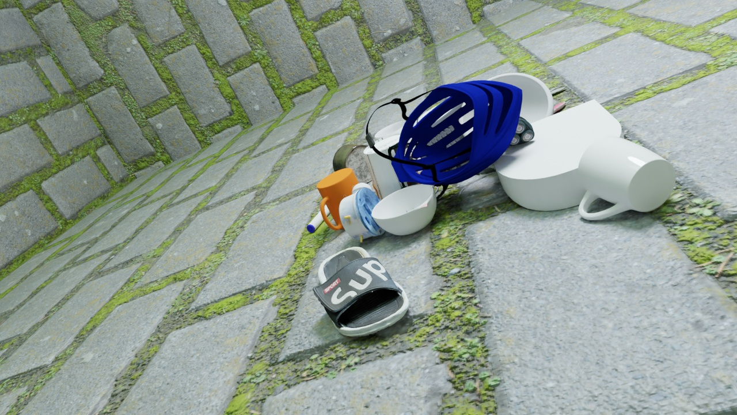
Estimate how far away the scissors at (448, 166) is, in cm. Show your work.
Edges: (378, 153), (498, 157)
True size across the line of sight ≈ 21.8 cm
Apparent size = √((498 - 378)² + (157 - 153)²) = 120 px
Focal length ≈ 530 px
Distance = focal length · true size / apparent size = 530 · 21.8 / 120 = 96.3 cm
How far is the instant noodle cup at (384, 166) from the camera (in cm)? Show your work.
Edges: (380, 140), (396, 191)
True size across the line of sight ≈ 10.2 cm
Apparent size = √((396 - 380)² + (191 - 140)²) = 53 px
Distance = focal length · true size / apparent size = 530 · 10.2 / 53 = 102.0 cm
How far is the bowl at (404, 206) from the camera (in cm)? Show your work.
Edges: (372, 211), (435, 211)
True size across the line of sight ≈ 10.8 cm
Apparent size = 435 - 372 = 63 px
Distance = focal length · true size / apparent size = 530 · 10.8 / 63 = 90.9 cm
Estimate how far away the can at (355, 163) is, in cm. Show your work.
Edges: (332, 168), (369, 168)
True size across the line of sight ≈ 8.5 cm
Apparent size = 369 - 332 = 37 px
Distance = focal length · true size / apparent size = 530 · 8.5 / 37 = 121.8 cm
